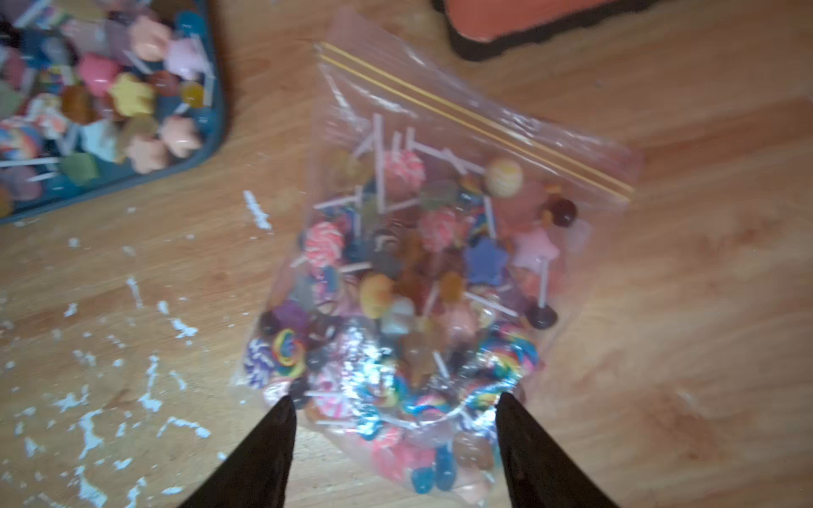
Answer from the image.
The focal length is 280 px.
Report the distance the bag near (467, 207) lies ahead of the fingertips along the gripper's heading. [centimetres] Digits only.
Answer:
9.5
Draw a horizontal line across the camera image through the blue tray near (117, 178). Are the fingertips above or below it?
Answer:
Below
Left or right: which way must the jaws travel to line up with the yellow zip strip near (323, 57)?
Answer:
left
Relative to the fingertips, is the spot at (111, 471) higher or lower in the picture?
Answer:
Lower
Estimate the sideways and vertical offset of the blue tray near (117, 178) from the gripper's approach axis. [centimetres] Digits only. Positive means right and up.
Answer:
[-19.1, 4.1]
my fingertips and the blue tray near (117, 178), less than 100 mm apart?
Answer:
No
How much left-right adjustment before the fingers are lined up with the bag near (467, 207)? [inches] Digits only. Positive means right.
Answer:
1.5
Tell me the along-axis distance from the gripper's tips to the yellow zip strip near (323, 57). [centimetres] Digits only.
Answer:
15.0
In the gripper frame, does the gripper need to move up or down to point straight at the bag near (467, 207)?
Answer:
up
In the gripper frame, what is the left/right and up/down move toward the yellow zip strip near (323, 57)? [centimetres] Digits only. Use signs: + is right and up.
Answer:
[-4.9, 10.8]
